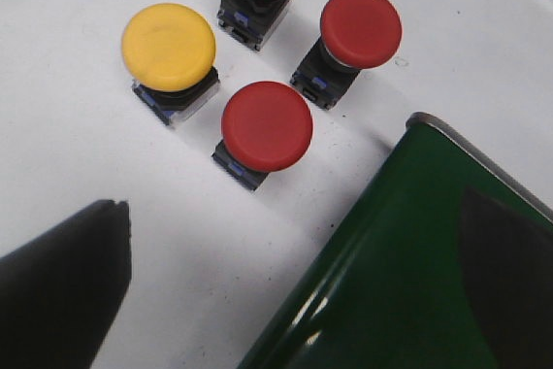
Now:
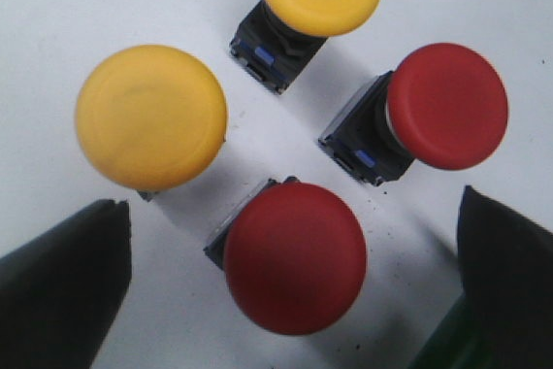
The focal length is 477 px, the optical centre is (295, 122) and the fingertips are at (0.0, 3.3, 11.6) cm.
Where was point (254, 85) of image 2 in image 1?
[239, 47]
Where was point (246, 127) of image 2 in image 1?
[235, 77]
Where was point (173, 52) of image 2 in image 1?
[177, 6]
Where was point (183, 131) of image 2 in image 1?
[188, 53]
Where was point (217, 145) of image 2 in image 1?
[210, 62]
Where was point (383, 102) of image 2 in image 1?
[322, 35]
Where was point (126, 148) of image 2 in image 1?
[154, 63]
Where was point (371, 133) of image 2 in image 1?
[319, 61]
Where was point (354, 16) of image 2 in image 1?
out of view
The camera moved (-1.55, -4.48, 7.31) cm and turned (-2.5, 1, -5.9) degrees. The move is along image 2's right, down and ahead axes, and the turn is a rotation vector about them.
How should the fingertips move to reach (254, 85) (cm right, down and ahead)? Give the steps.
Same point in image 1: (239, 47)
Lens distortion: small
With the camera's turn undone = (239, 47) rotated by (2.5, -1, 5.9) degrees = (239, 20)
Disparity in y = 20 - 85 = -65 px
Pixels from centre = 20 - 122 = -102 px
Depth = (focal length × move down - pixels from centre × move ahead) / disparity = (477 × (-4.48) - (-102) × 7.31) / (-65) = (-2136.96 - (-745.62)) / (-65) = -1391.34 / (-65) = 21.4 cm
Right of the camera = (x - centre x) × depth / focal length = (254 - 295) × 21.4 / 477 = -1.8 cm
Down from the camera = (y - centre y) × depth / focal length = (85 - 122) × 21.4 / 477 = -1.7 cm
From the fingertips = (right, down, depth) - fingertips = (-1.8, -1.7, 21.4) - (0.0, 3.3, 11.6) = (-1.8, -5.0, 9.8) cm
If I closed now, would that point be between the fingertips? no
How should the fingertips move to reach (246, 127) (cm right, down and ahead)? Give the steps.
Same point in image 1: (235, 77)
Lens distortion: small
With the camera's turn undone = (235, 77) rotated by (2.5, -1, 5.9) degrees = (232, 49)
Disparity in y = 49 - 127 = -78 px
Pixels from centre = 49 - 122 = -73 px
Depth = (focal length × move down - pixels from centre × move ahead) / disparity = (477 × (-4.48) - (-73) × 7.31) / (-78) = (-2136.96 - (-533.63)) / (-78) = -1603.33 / (-78) = 20.6 cm
Right of the camera = (x - centre x) × depth / focal length = (246 - 295) × 20.6 / 477 = -2.1 cm
Down from the camera = (y - centre y) × depth / focal length = (127 - 122) × 20.6 / 477 = 0.2 cm
From the fingertips = (right, down, depth) - fingertips = (-2.1, 0.2, 20.6) - (0.0, 3.3, 11.6) = (-2.1, -3.1, 9.0) cm
If I closed now, would that point be between the fingertips? no
